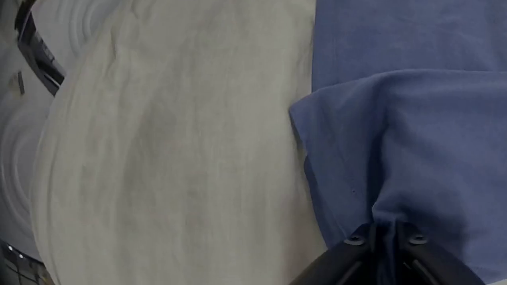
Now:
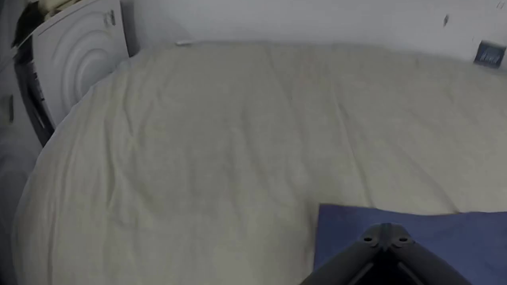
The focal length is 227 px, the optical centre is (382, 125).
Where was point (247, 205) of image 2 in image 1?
[255, 3]
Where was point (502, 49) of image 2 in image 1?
out of view
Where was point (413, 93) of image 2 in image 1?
out of view
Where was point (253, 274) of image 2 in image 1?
[247, 62]
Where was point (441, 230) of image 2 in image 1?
out of view
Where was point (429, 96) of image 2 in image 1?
out of view
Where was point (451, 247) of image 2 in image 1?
out of view
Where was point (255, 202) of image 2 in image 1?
out of view
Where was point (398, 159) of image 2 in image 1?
out of view
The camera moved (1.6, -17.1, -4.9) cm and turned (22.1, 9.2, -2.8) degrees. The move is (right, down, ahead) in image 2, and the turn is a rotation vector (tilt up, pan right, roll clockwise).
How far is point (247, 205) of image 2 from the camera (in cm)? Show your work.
Match in image 1: (255, 3)
Lens distortion: too large to triangulate
Depth ≈ 26.6 cm
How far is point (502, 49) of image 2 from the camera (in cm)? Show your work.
Match in image 1: out of view, so can't triangulate
Depth ≈ 104.9 cm
